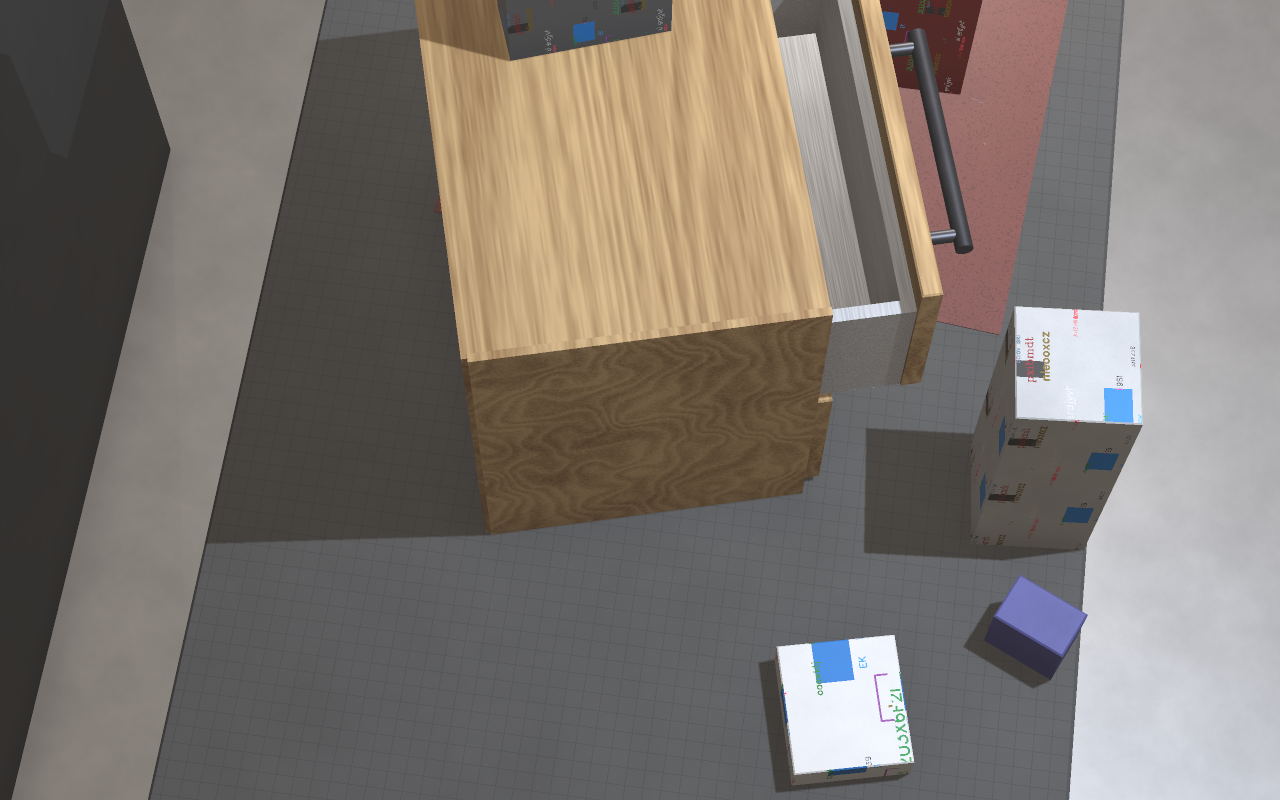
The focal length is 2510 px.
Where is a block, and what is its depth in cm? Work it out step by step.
Position in the image: (1035, 627)
Opposite edges: (1000, 606), (1069, 647)
Apparent size = √((1069 − 1000)² + (647 − 606)²) = 80 px
True size ≈ 4.8 cm
Distance from the camera = focal length × true size ÷ apparent size = 2510 × 4.8 ÷ 80 = 150.6 cm
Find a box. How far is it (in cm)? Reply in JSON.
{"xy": [1055, 426], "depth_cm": 141.5}
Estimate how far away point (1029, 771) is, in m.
1.531
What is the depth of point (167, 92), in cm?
252.0
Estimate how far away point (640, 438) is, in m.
1.483
